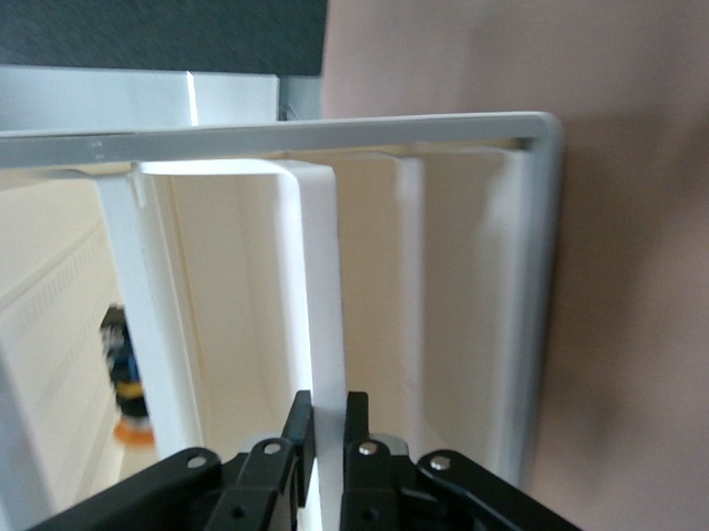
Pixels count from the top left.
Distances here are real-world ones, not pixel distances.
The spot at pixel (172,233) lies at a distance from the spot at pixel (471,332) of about 194 mm.
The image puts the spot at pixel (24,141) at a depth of 148 mm.
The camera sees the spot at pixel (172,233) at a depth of 236 mm.
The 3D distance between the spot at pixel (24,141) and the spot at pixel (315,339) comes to 122 mm.
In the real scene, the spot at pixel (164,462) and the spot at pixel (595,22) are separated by 261 mm, point to point.
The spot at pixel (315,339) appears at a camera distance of 135 mm.
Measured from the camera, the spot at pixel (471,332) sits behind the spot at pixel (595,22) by 73 mm.
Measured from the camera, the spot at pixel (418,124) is 194 mm away.
